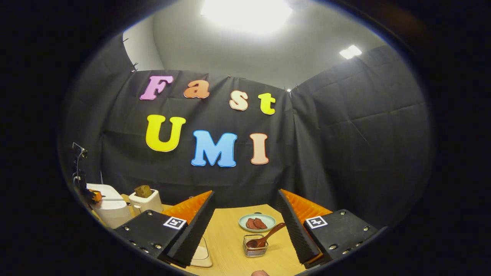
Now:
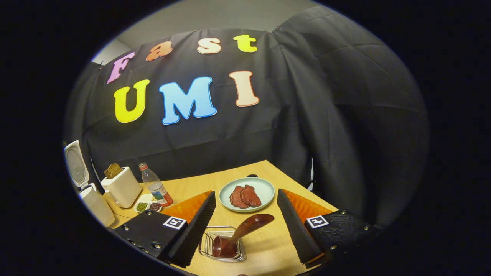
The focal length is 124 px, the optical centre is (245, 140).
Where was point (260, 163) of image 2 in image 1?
[263, 205]
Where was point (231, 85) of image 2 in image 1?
[250, 145]
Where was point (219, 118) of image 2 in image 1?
[236, 169]
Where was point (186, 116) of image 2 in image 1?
[212, 163]
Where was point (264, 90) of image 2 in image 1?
[273, 152]
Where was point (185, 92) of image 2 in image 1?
[215, 143]
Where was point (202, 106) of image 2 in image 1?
[226, 158]
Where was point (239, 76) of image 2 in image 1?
[257, 138]
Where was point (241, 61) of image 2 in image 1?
[260, 123]
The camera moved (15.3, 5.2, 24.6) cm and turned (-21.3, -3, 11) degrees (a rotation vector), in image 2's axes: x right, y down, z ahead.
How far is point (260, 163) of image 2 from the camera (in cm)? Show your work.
Same point in image 1: (263, 205)
Lens distortion: too large to triangulate
Depth ~ 64.8 cm
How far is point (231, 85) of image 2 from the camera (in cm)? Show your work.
Same point in image 1: (250, 145)
Lens distortion: too large to triangulate
Depth ~ 69.2 cm
